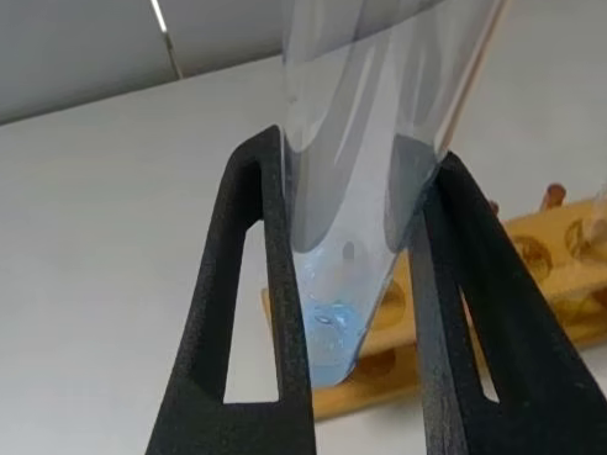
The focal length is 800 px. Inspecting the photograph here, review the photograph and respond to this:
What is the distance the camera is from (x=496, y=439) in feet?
0.258

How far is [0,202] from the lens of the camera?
45.5cm

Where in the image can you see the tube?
[394, 56]

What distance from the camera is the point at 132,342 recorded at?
406 mm

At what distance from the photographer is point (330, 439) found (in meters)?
0.373

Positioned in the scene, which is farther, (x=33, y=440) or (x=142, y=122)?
(x=142, y=122)

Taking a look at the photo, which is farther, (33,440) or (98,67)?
(98,67)

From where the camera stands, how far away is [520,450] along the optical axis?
7.7 centimetres

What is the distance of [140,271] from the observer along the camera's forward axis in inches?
16.72

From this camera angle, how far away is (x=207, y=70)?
1.607ft

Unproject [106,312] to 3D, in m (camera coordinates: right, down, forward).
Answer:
(-0.103, 0.044, 0.416)

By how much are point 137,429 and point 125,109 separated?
0.635 ft

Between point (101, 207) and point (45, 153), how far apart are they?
5.6 cm

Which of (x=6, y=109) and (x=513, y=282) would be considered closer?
(x=513, y=282)

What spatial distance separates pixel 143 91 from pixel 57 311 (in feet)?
0.476

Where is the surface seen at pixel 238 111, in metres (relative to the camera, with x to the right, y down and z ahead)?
(-0.039, -0.069, 0.467)

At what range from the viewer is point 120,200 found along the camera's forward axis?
0.447 metres

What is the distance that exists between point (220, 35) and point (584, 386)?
41.3cm
